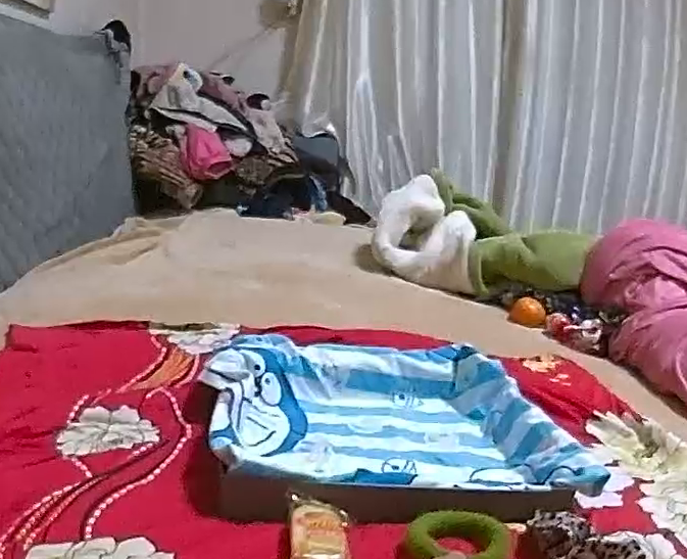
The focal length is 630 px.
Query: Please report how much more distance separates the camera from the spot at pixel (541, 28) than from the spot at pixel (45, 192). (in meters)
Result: That's about 1.49 m.
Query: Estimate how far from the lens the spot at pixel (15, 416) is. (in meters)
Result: Estimated at 0.48 m.
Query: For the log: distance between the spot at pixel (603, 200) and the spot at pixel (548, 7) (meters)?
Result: 0.97 m or so.
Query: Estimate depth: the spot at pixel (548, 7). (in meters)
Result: About 2.71 m from the camera.
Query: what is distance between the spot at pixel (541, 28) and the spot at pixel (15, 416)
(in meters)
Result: Roughly 2.89 m.
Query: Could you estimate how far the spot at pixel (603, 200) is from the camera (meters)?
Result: 2.95 m.
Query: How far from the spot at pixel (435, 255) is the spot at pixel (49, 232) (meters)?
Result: Somewhere around 0.81 m.
